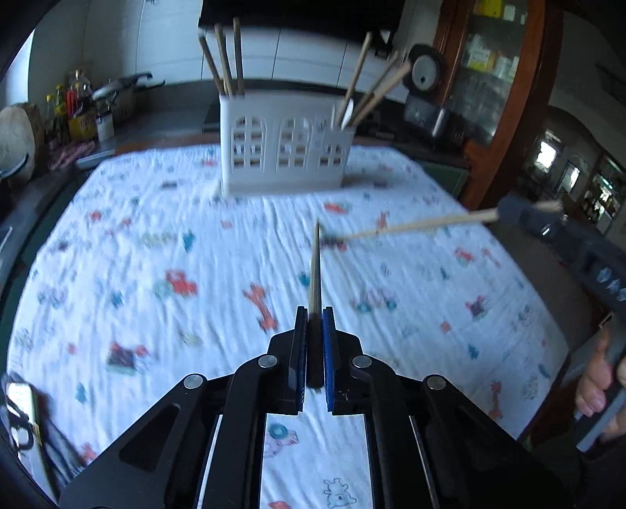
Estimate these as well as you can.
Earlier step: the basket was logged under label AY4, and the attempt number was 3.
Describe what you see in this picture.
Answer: A black gripper holds a thin pointed stick above a cloth printed with small pictures, with a white basket of sticks behind it, another gripper held by a hand at the right, and a kitchen in the background.
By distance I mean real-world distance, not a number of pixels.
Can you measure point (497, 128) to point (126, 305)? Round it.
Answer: 1.31 m or so.
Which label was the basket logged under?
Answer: Label AY4
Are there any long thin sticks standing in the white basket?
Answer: Yes, several sticks stand upright in it.
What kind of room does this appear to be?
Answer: It looks like a kitchen, with dark counters and a tiled wall.
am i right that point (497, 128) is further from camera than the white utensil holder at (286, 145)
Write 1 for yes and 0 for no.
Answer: 1
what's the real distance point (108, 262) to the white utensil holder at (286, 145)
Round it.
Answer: approx 0.27 m
